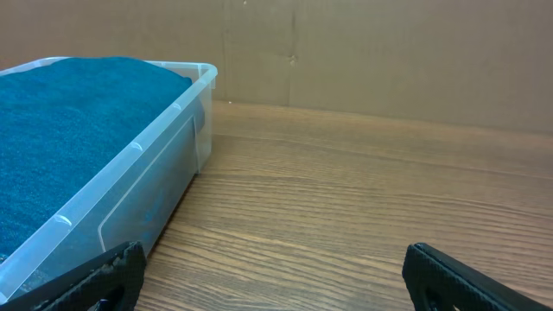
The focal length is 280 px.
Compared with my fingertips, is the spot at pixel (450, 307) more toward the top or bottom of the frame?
bottom
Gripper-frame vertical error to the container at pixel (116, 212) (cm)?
5.5 down
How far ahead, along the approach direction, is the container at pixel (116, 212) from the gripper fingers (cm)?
9.8
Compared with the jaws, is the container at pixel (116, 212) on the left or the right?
left
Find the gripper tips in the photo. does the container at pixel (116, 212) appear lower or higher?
higher
